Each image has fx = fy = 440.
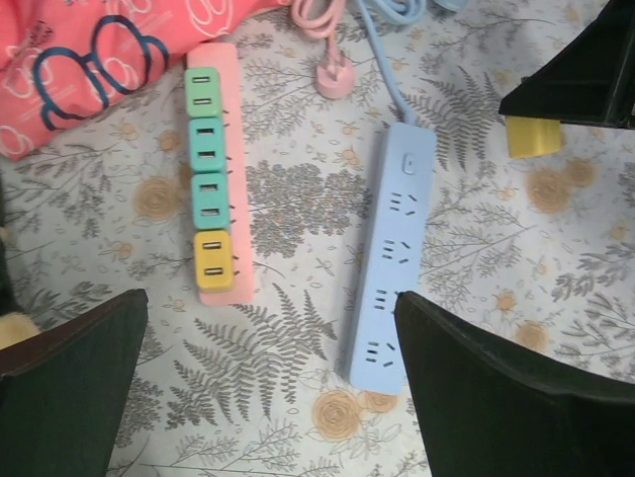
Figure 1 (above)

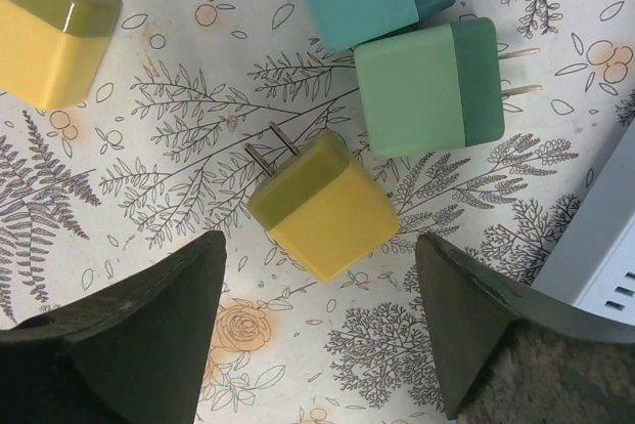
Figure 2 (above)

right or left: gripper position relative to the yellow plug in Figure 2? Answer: right
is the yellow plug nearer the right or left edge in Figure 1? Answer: left
